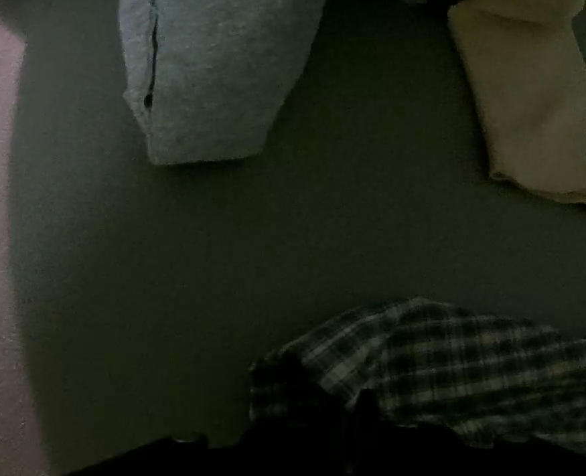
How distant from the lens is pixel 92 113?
182 millimetres

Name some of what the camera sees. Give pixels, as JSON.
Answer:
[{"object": "grey-green sheet", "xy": [351, 231]}]

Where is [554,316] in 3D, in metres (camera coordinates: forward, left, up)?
(0.183, -0.106, -0.032)

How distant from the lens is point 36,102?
0.590 ft

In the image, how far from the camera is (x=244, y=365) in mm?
161

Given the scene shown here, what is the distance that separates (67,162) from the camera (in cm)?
17.4

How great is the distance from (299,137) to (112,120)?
0.07 m

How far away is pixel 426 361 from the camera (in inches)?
6.17

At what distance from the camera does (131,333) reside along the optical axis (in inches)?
6.25

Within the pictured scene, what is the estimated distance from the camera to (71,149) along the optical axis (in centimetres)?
17.6

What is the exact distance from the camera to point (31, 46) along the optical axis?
18.7 centimetres

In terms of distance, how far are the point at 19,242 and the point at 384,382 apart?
0.14 metres

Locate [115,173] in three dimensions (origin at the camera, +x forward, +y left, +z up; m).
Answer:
(0.176, 0.066, 0.024)

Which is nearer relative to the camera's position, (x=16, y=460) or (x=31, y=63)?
(x=16, y=460)

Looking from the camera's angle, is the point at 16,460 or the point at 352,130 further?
the point at 352,130

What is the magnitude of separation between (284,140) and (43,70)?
108 millimetres

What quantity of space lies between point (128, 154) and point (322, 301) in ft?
0.29
